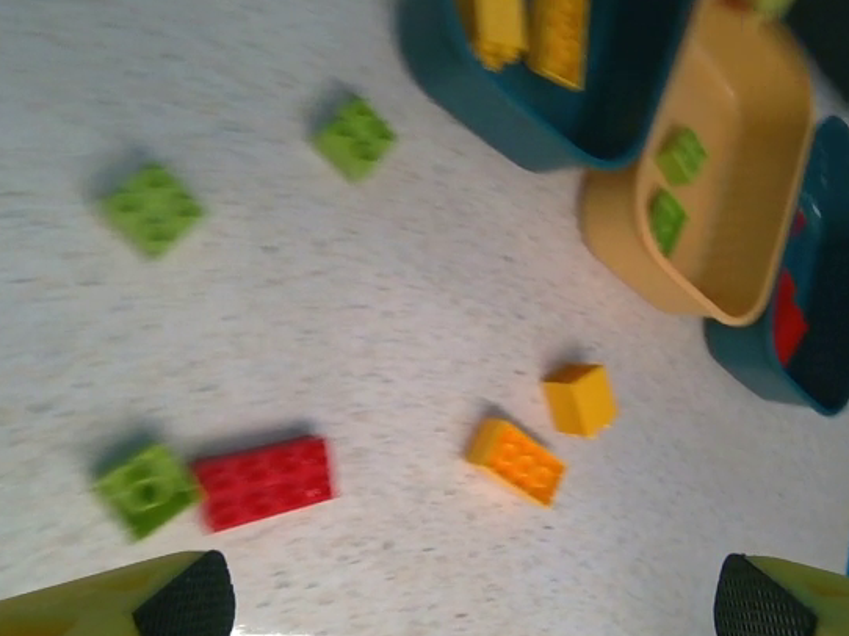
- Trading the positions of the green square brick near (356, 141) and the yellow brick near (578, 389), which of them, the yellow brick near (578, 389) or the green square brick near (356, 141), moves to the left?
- the yellow brick
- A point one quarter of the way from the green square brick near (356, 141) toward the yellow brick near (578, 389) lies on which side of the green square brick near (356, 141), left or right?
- right
